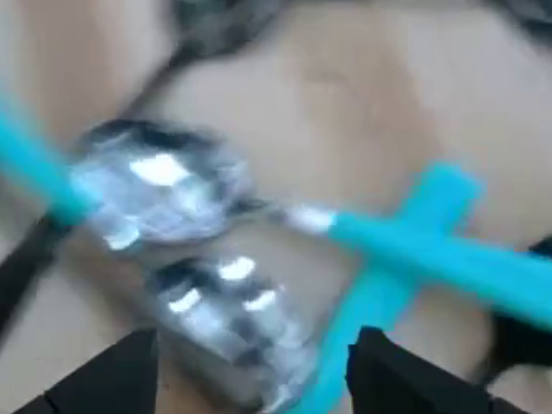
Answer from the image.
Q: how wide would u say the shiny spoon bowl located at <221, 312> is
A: 3.9 cm
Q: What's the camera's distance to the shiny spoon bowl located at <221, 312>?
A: 15.9 cm
